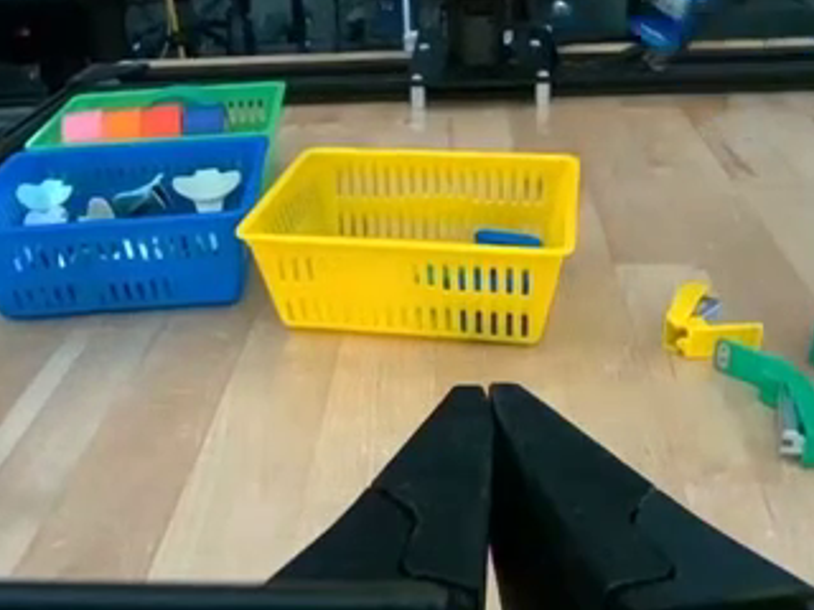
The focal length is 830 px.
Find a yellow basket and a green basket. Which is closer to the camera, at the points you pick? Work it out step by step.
Yellow basket: at (387, 270), depth ~ 37.1 cm
Green basket: at (253, 100), depth ~ 58.6 cm
Depths: 37.1 < 58.6
Closer to the camera: yellow basket
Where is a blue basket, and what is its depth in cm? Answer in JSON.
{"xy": [169, 260], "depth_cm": 40.8}
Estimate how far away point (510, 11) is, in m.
0.687
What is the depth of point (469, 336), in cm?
38.5
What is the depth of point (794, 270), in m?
0.428
